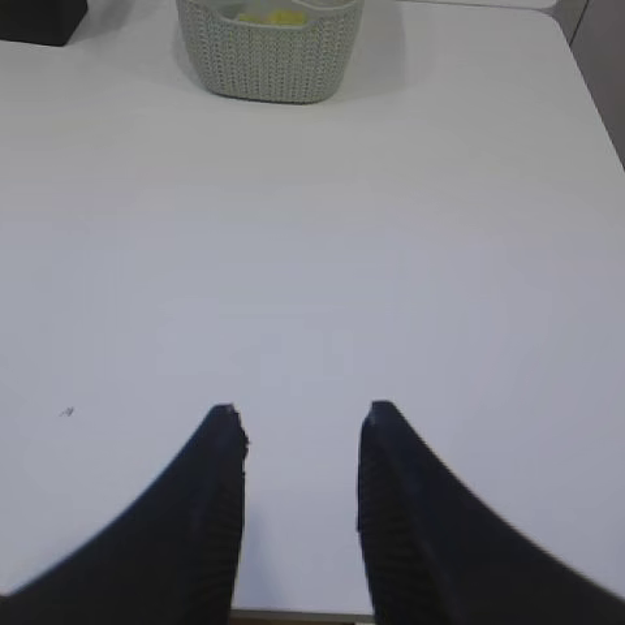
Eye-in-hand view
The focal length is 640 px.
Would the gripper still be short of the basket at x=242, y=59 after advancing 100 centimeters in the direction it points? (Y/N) N
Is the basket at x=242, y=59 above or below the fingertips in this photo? above
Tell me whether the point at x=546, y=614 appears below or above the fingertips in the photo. below
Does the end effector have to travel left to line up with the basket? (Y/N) Y
